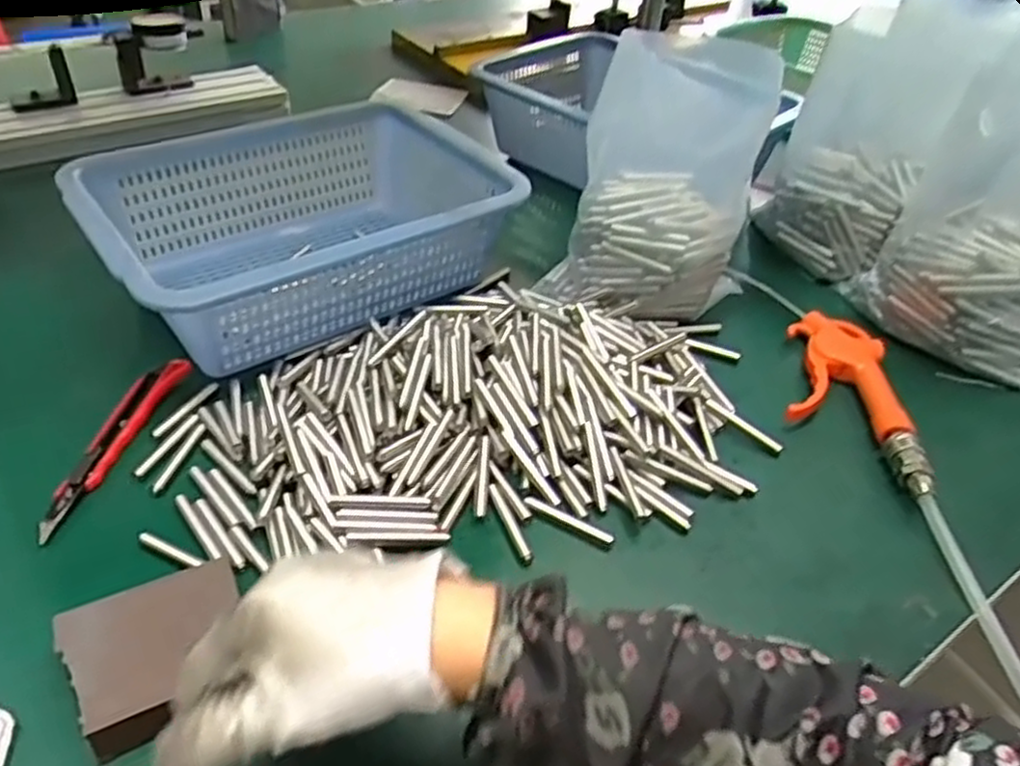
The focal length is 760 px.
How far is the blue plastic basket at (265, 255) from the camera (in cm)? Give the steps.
Edge pixels: (107, 268), (531, 184)
Actual span across the line of sight ~ 35.5 cm
Span in the image = sqrt((531 - 107)**2 + (268 - 184)**2) = 432 px
Depth = focal length * actual span / span in the image = 760 * 35.5 / 432 = 62.5 cm
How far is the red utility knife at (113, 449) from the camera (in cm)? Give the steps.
Edge pixels: (184, 358), (38, 539)
Actual span across the line of sight ~ 14.8 cm
Span in the image = sqrt((184 - 38)**2 + (539 - 358)**2) = 233 px
Depth = focal length * actual span / span in the image = 760 * 14.8 / 233 = 48.3 cm
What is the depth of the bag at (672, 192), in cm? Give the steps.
Edge pixels: (700, 37), (640, 317)
Actual span across the line of sight ~ 22.1 cm
Span in the image = sqrt((700 - 640)**2 + (317 - 37)**2) = 286 px
Depth = focal length * actual span / span in the image = 760 * 22.1 / 286 = 58.7 cm
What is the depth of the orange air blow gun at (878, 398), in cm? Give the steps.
Edge pixels: (790, 324), (932, 493)
Actual span across the line of sight ~ 15.7 cm
Span in the image = sqrt((932 - 790)**2 + (493 - 324)**2) = 221 px
Depth = focal length * actual span / span in the image = 760 * 15.7 / 221 = 54.0 cm
